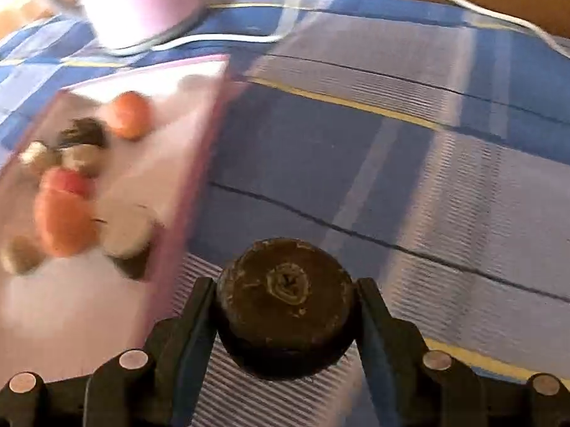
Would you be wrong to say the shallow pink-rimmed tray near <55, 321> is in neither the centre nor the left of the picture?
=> yes
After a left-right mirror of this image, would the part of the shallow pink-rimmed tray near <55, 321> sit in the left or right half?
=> right
